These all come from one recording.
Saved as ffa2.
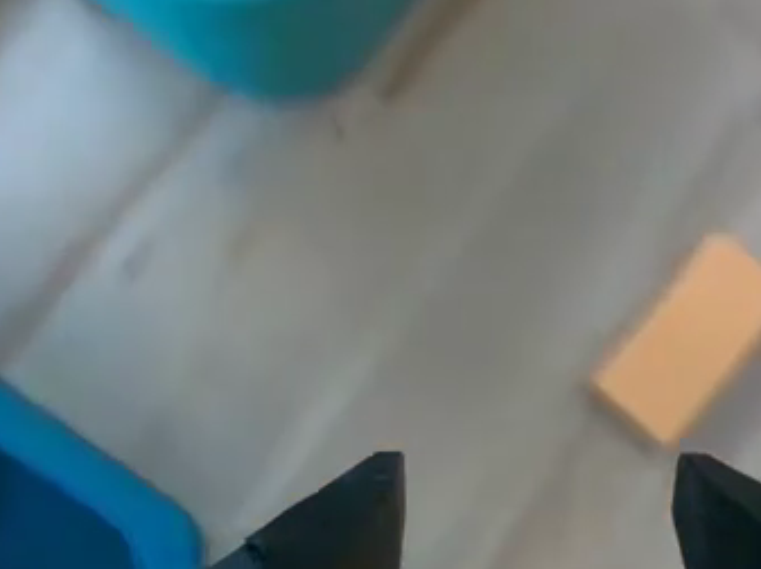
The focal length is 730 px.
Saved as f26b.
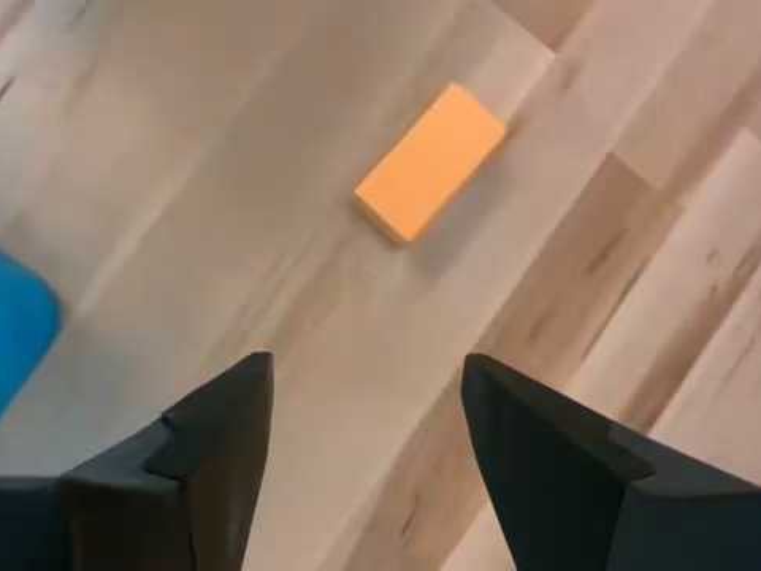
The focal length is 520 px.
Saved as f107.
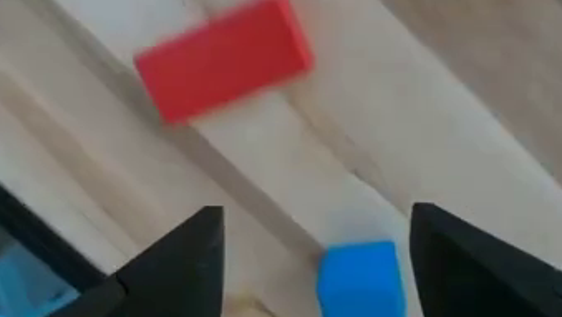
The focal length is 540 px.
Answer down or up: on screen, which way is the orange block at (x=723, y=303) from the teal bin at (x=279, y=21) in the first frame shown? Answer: Down.
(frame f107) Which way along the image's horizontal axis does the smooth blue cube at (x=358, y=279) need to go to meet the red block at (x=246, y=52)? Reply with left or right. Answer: Left.
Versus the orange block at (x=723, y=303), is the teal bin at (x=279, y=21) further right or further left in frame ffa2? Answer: Left.
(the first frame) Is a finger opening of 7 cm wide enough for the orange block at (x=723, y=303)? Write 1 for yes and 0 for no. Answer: 1
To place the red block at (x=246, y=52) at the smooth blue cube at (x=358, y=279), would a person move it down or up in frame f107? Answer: Down.
